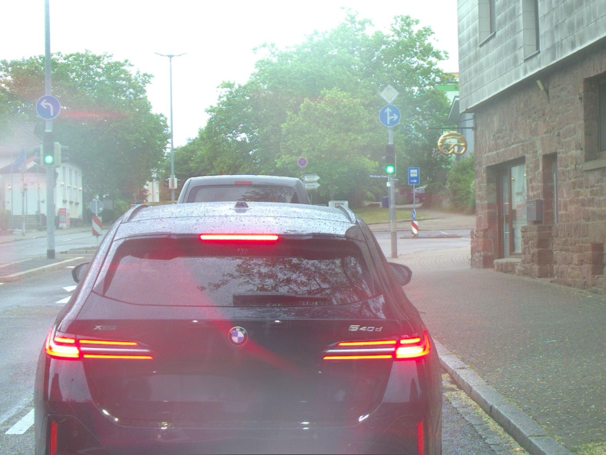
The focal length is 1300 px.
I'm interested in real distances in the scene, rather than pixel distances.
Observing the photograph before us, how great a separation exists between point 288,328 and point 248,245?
378mm

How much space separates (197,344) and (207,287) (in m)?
0.23

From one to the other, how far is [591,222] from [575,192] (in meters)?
0.92

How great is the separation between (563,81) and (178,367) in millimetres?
16557

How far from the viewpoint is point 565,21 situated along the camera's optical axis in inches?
775

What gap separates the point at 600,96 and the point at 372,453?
14524mm

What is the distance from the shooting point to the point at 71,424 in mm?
5248

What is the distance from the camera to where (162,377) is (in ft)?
17.6

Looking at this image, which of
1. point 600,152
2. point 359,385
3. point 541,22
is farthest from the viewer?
point 541,22

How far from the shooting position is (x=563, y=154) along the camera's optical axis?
2108 centimetres

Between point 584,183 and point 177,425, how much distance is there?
15.3 metres

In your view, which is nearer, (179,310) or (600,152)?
(179,310)

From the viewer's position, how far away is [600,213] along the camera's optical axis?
62.0 ft

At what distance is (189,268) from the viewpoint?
5.37 meters

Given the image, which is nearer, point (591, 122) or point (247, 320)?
point (247, 320)

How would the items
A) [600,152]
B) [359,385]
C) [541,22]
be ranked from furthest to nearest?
1. [541,22]
2. [600,152]
3. [359,385]

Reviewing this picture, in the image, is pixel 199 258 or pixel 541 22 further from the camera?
pixel 541 22

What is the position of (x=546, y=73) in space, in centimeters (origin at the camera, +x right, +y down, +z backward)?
(392, -246, -2094)

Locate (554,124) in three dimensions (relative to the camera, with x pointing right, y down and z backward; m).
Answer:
(4.15, -1.68, -21.49)

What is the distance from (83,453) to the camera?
17.3 ft

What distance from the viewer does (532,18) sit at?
21.6 metres

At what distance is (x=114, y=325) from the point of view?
17.4 feet

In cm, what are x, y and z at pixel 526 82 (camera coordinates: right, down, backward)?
(382, -246, -2225)
